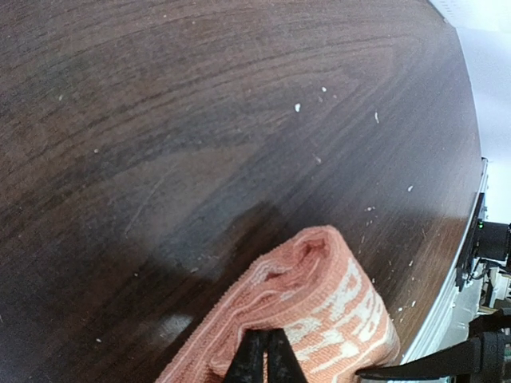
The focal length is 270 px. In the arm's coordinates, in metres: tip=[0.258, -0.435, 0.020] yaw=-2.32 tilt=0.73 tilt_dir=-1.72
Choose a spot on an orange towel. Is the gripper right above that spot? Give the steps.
Orange towel: pixel (309, 289)
Spot straight below the gripper: (247, 325)
Gap right in the image ≈ 0.007 m
Gap up in the image ≈ 0.024 m
Image right, in the arm's axes = (cos(yaw), sin(yaw)) = (cos(-2.32), sin(-2.32)) = (-0.681, -0.732)
Image up, in the arm's axes = (-sin(yaw), cos(yaw)) = (0.732, -0.681)
Move = gap right × image right + gap up × image up = 0.007 × (-0.681, -0.732) + 0.024 × (0.732, -0.681) = (0.013, -0.021) m
Goal = tip + move = (0.258, -0.435) + (0.013, -0.021) = (0.271, -0.456) m
Length of the move = √(0.013² + (-0.021)²) = 0.025 m
Lined up (within 0.02 m)? 0.025 ≥ 0.02, so no
